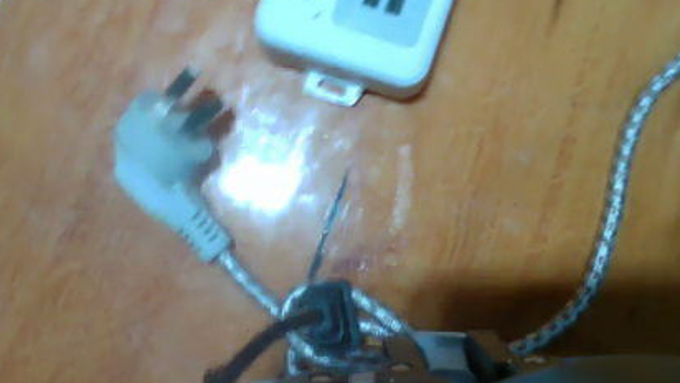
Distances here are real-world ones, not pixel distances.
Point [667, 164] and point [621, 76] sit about 1.6 in from each other.
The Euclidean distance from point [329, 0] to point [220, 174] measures 3.3 in.
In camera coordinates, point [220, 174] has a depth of 12.2 in.
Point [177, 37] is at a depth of 12.3 in.
